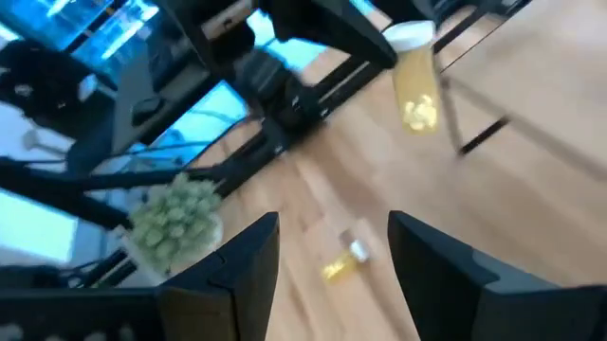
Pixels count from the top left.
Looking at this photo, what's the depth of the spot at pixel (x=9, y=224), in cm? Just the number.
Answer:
236.5
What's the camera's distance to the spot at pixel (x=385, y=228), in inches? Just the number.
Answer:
16.0
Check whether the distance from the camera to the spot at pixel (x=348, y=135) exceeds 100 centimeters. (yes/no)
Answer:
no
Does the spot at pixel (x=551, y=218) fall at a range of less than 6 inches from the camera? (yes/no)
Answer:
no
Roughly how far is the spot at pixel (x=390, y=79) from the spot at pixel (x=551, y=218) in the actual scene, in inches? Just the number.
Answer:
12.9
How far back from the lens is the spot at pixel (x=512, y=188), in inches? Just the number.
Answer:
13.9
